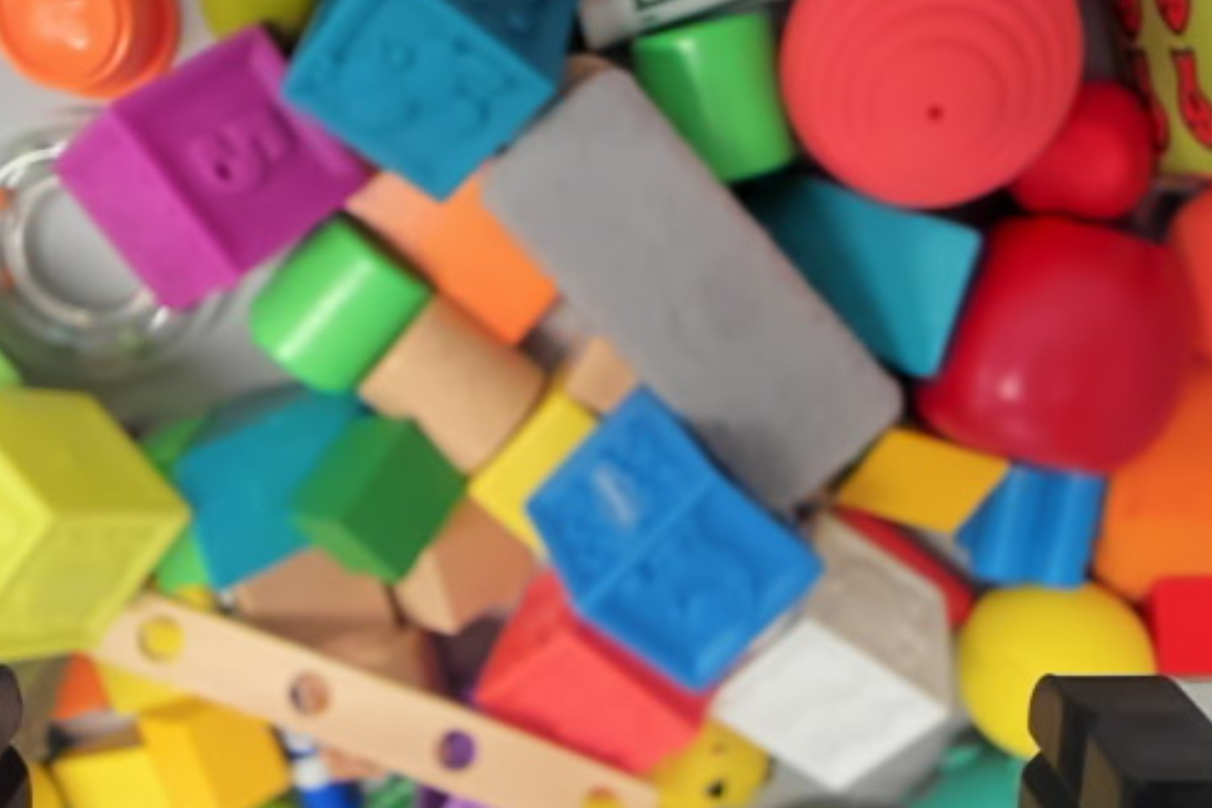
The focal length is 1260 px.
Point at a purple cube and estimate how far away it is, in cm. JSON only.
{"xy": [215, 158], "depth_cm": 34.0}
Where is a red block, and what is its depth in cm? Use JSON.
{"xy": [584, 682], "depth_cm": 38.4}
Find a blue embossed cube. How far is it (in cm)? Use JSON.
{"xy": [669, 539], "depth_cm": 33.1}
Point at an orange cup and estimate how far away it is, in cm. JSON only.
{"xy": [83, 11], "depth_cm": 35.9}
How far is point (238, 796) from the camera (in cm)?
43.3
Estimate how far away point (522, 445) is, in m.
0.389
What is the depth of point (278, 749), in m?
0.443
